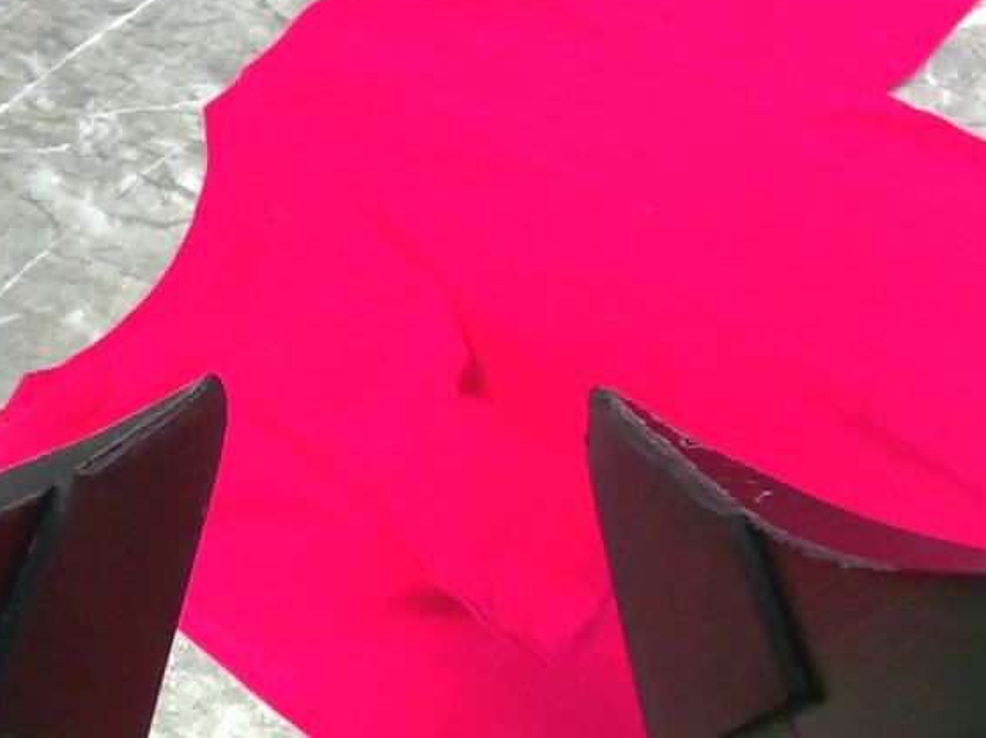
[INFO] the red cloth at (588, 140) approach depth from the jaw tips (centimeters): 16.0
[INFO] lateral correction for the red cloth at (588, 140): right
